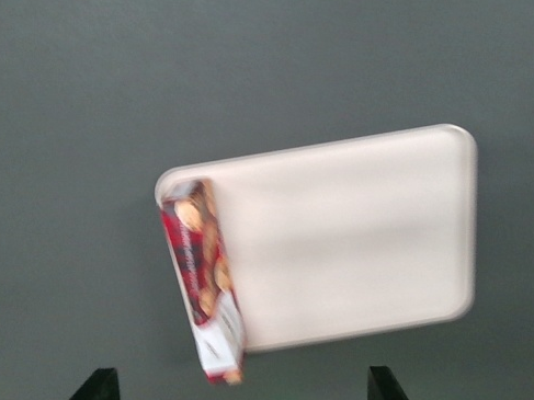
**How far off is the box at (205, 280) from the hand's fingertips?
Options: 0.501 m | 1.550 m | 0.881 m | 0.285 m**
0.285 m

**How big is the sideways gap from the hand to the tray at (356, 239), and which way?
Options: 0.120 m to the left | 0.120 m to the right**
0.120 m to the right

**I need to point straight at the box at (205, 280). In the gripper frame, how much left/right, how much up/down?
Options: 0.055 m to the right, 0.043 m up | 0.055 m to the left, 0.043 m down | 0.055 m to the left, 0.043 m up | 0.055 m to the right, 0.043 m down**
0.055 m to the left, 0.043 m down

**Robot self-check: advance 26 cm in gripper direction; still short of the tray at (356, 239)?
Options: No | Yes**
Yes

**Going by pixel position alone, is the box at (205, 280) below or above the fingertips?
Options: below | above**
above

